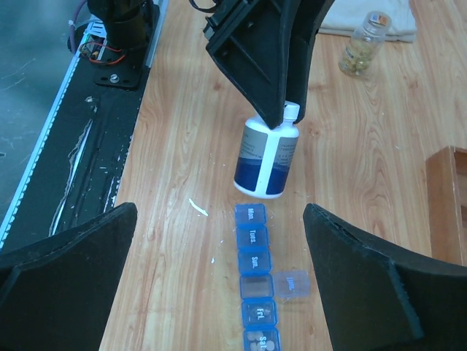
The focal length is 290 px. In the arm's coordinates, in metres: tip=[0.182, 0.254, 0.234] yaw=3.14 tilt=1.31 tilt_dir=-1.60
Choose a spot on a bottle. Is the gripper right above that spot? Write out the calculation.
Bottle: pixel (266, 149)
Where the gripper would land: (206, 266)
Offset right in the image: about 0.044 m
Offset up in the image: about 0.076 m
Image right, in the arm's axes = (cos(yaw), sin(yaw)) = (cos(3.14), sin(3.14)) = (-1.000, 0.002)
Image up, in the arm's axes = (-sin(yaw), cos(yaw)) = (-0.002, -1.000)
Move = offset right * image right + offset up * image up = 0.044 * (-1.000, 0.002) + 0.076 * (-0.002, -1.000) = (-0.044, -0.076) m
New position = tip + move = (0.182, 0.254) + (-0.044, -0.076) = (0.138, 0.178) m
Length of the move = sqrt((-0.044)^2 + (-0.076)^2) = 0.088 m
Lined up (within 0.02 m)? 0.088 >= 0.02, so no
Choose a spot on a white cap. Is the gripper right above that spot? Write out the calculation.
White cap: pixel (290, 109)
Where the gripper would land: (206, 266)
Offset right in the image: about 0.062 m
Offset up in the image: about 0.105 m
Image right, in the arm's axes = (cos(yaw), sin(yaw)) = (cos(3.14), sin(3.14)) = (-1.000, 0.002)
Image up, in the arm's axes = (-sin(yaw), cos(yaw)) = (-0.002, -1.000)
Move = offset right * image right + offset up * image up = 0.062 * (-1.000, 0.002) + 0.105 * (-0.002, -1.000) = (-0.062, -0.105) m
New position = tip + move = (0.182, 0.254) + (-0.062, -0.105) = (0.120, 0.149) m
Length of the move = sqrt((-0.062)^2 + (-0.105)^2) = 0.122 m
Lined up (within 0.02 m)? 0.122 >= 0.02, so no
